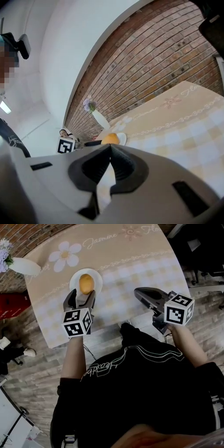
<question>Kindly provide the distance between the surface at (53, 138) and the food seen at (110, 138).
[a] 6512 mm [b] 13149 mm [c] 3225 mm [d] 1597 mm</question>
<answer>c</answer>
<question>How far is the food seen at (110, 138) from where the picture was taken?
[a] 573 mm [b] 140 mm [c] 283 mm</question>
<answer>c</answer>
<question>how far away is the surface at (133, 85) from the camera in this shot
[a] 1990 mm [b] 1108 mm [c] 617 mm</question>
<answer>c</answer>
<question>Estimate, in the real 3D scene, the distance from the surface at (126, 53) to the surface at (134, 109).
[a] 1114 mm [b] 527 mm [c] 2357 mm</question>
<answer>b</answer>
<question>Please compute the straight-line distance between the surface at (69, 121) and the surface at (145, 100).
[a] 9907 mm [b] 2264 mm [c] 4736 mm [d] 20723 mm</question>
<answer>b</answer>
